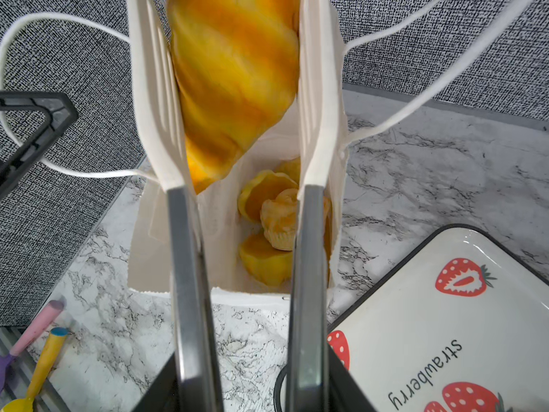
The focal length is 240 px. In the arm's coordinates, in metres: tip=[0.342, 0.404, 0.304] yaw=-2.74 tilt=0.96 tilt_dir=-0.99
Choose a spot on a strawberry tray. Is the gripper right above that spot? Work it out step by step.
Strawberry tray: pixel (465, 347)
Going straight down, the gripper lands at: (304, 339)
Error right in the image ~ 0.193 m
Error up in the image ~ -0.010 m
Image right, in the arm's axes = (cos(yaw), sin(yaw)) = (cos(-2.74), sin(-2.74)) = (-0.920, -0.391)
Image up, in the arm's axes = (-sin(yaw), cos(yaw)) = (0.391, -0.920)
Move = error right * image right + error up * image up = 0.193 * (-0.920, -0.391) + (-0.010) * (0.391, -0.920) = (-0.181, -0.066) m
Goal = tip + move = (0.342, 0.404) + (-0.181, -0.066) = (0.161, 0.338) m
Distance to move = sqrt((-0.181)**2 + (-0.066)**2) = 0.193 m
Lined up (within 0.02 m)? 0.193 >= 0.02, so no
